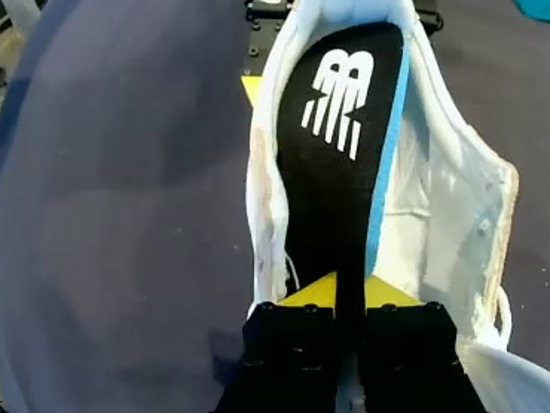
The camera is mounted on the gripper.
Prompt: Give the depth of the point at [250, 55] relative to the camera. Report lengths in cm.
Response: 16.8cm

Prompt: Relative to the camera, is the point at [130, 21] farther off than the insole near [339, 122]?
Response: yes

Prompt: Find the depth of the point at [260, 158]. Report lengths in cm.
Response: 11.4cm

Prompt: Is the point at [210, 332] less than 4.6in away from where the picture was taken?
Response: no

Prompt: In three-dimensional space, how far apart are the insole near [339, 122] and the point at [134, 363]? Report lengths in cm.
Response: 20.5cm

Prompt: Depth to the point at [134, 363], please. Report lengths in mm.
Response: 185mm

